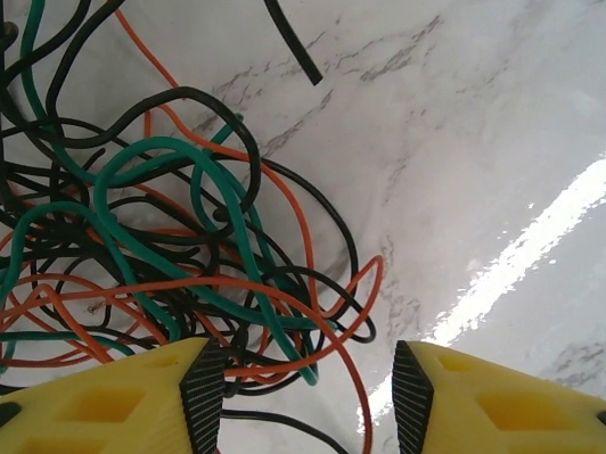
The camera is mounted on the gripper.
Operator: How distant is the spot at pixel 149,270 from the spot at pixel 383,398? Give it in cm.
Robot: About 9.4 cm
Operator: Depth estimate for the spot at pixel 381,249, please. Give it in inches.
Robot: About 5.9 in
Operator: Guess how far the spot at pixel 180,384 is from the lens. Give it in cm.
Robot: About 7.4 cm
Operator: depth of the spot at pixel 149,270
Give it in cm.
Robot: About 14.0 cm
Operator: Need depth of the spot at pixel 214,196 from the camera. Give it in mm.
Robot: About 150 mm
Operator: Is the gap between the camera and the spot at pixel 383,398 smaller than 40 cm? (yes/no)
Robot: Yes
